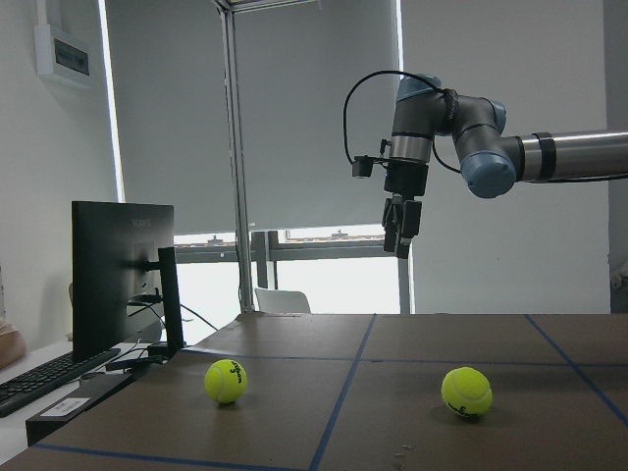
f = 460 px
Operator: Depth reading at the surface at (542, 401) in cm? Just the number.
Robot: 68.8
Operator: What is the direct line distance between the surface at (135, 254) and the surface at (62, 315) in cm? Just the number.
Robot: 149.6
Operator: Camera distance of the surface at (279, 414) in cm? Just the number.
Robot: 68.9
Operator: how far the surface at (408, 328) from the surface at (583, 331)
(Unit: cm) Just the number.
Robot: 39.0
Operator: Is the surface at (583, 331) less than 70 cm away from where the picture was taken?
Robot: Nope
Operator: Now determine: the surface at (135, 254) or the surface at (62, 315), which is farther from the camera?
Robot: surface at (62, 315)
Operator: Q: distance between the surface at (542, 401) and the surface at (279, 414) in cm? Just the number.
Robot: 39.9
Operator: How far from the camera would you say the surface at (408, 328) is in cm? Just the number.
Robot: 113.3
